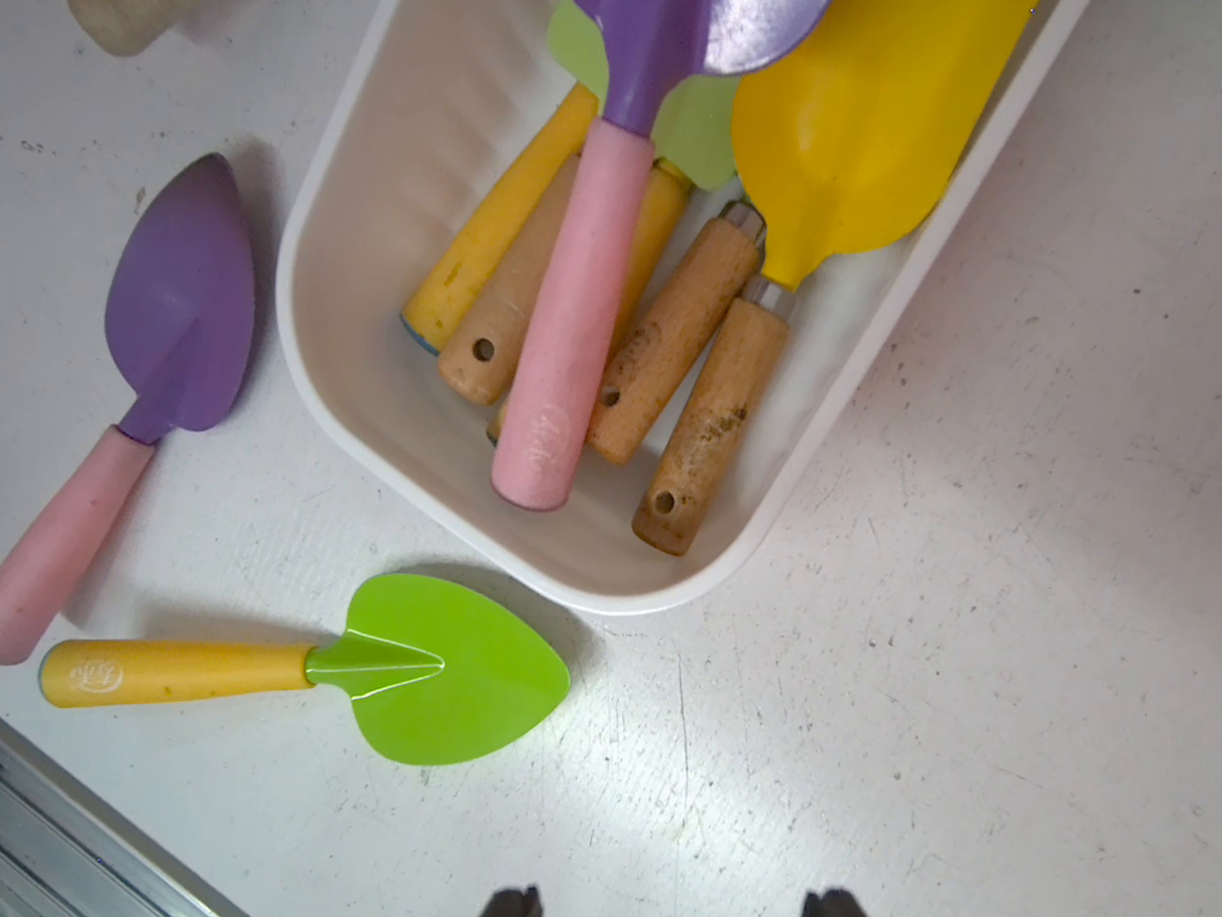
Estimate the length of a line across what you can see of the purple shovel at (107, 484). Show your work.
True size ≈ 19.8 cm
Edges: (35, 647), (237, 193)
Size in pixels = sqrt((237 - 35)^2 + (647 - 193)^2) = 497 px
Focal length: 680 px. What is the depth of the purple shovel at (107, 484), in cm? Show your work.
Depth = focal length * true size / size in pixels = 680 * 19.8 / 497 = 27.1 cm
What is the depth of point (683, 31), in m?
0.16
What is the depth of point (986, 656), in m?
0.23
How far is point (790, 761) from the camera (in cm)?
25.0
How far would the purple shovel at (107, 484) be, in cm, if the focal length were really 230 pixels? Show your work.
Depth = focal length * true size / size in pixels = 230 * 19.8 / 497 = 9.2 cm
